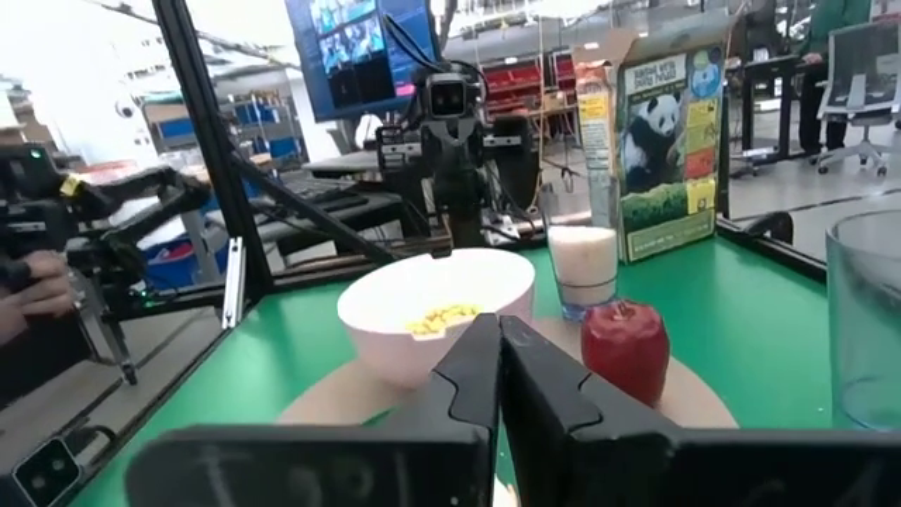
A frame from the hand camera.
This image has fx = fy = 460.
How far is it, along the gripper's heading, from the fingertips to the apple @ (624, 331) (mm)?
About 190 millimetres.
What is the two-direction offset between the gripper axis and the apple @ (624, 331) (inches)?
4.3 inches right / 4.3 inches down.
